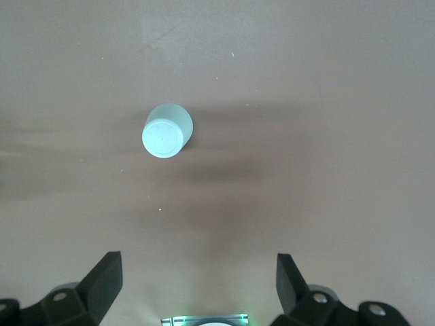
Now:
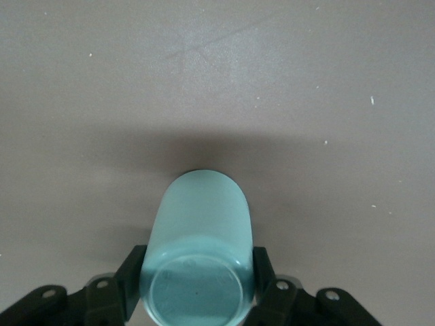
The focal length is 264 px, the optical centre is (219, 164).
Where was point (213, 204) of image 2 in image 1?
[166, 111]
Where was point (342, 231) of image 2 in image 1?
[235, 119]
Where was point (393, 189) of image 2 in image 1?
[254, 94]
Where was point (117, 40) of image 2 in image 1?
[112, 49]
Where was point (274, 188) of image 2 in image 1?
[199, 104]
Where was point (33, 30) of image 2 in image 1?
[76, 52]
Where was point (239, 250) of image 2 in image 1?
[175, 121]
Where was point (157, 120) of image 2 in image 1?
[138, 82]
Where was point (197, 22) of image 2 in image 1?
[145, 34]
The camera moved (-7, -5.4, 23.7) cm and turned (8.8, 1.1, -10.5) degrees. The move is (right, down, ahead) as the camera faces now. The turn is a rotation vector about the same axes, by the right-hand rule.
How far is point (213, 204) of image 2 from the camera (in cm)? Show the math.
In image 1: (166, 111)
Lens distortion: small
With the camera's turn undone = (166, 111) rotated by (-8.8, -1.1, 10.5) degrees = (169, 143)
Shift in y = 143 - 204 = -61 px
Pixels from centre = 143 - 164 = -21 px
Depth = (focal length * move down - pixels from centre * move ahead) / shift = (264 * (-5.4) - (-21) * 23.7) / (-61) = (-1425.6 - (-497.7)) / (-61) = -927.9 / (-61) = 15.2 cm
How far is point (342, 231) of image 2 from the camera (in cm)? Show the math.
In image 1: (235, 119)
Lens distortion: small
With the camera's turn undone = (235, 119) rotated by (-8.8, -1.1, 10.5) degrees = (234, 163)
Shift in x = 234 - 342 = -108 px
Pixels from centre = 234 - 219 = 15 px
Depth = (focal length * move right - pixels from centre * move ahead) / shift = (264 * (-7) - 15 * 23.7) / (-108) = (-1848 - 355.5) / (-108) = -2203.5 / (-108) = 20.4 cm
